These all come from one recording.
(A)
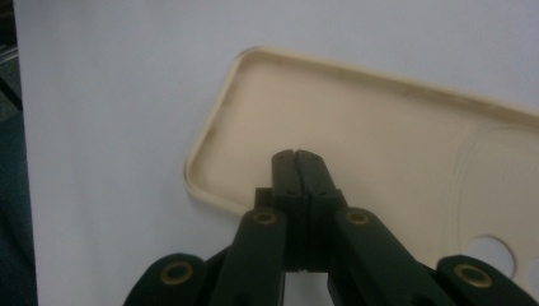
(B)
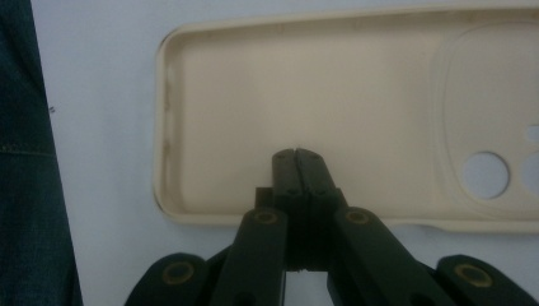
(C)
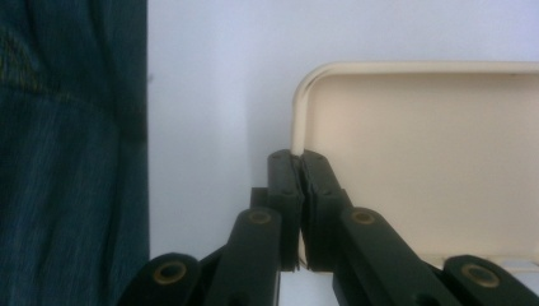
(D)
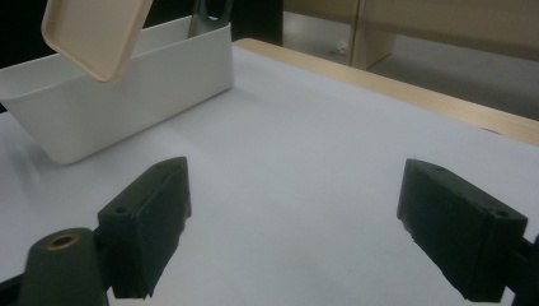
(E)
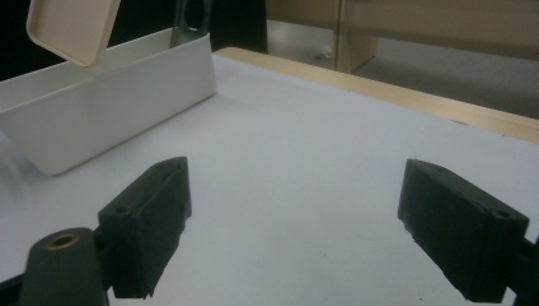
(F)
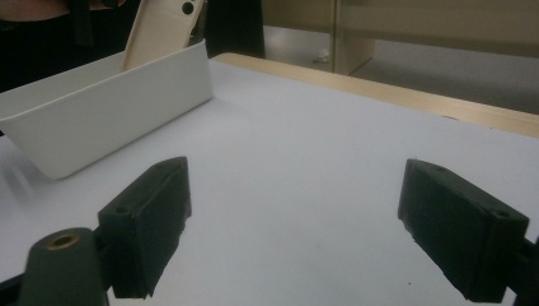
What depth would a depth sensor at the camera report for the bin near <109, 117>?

approx. 0.350 m

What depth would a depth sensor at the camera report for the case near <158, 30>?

approx. 0.415 m

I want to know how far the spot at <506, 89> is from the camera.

approx. 1.633 m

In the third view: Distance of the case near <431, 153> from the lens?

approx. 0.137 m

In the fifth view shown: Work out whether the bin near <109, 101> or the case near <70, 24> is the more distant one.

the bin

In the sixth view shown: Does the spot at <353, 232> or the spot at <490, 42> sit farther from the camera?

the spot at <490, 42>

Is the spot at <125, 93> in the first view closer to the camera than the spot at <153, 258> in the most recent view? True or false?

false

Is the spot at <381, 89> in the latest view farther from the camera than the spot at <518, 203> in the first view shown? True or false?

true

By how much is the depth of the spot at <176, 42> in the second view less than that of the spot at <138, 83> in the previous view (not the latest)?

0.239 m

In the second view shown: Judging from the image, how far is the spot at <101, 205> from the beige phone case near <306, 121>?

approx. 0.100 m

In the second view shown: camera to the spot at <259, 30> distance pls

approx. 0.101 m

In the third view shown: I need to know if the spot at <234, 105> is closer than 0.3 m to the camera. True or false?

true

